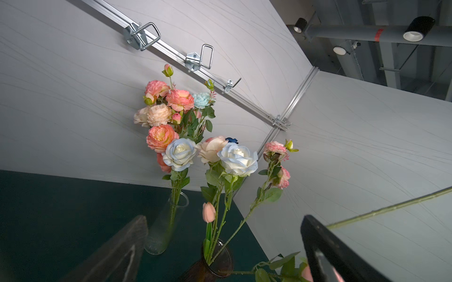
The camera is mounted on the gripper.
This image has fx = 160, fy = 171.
The side offset from the fingertips to the pink bud at (207, 207) works out to 40 mm left.
The approach-axis offset between the TCP and the pink bud at (207, 207) is 221 mm.
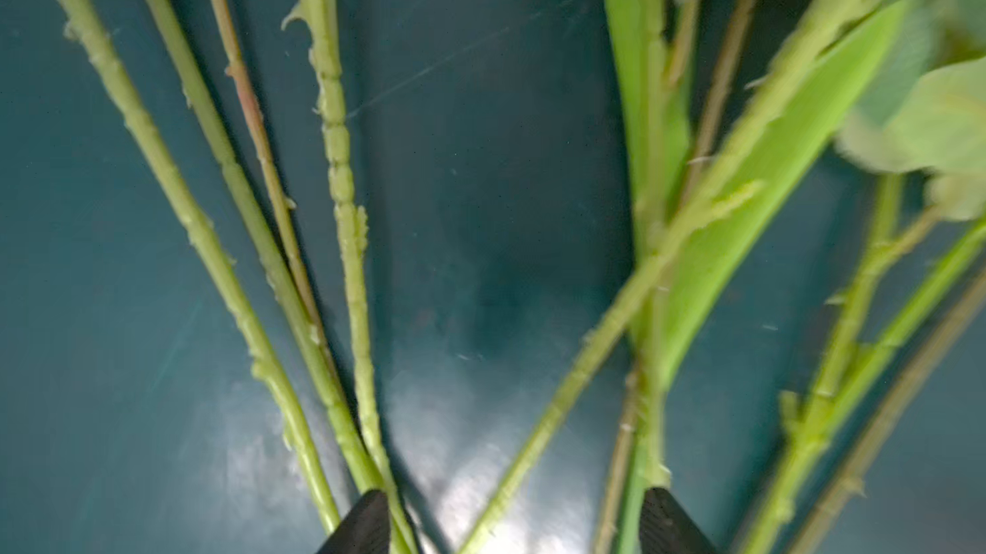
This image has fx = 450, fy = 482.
The side offset from the fingertips to the stem at (846, 483) works out to 110 mm right.
The approach-axis offset between the TCP and the stem at (846, 483) is 39 mm.
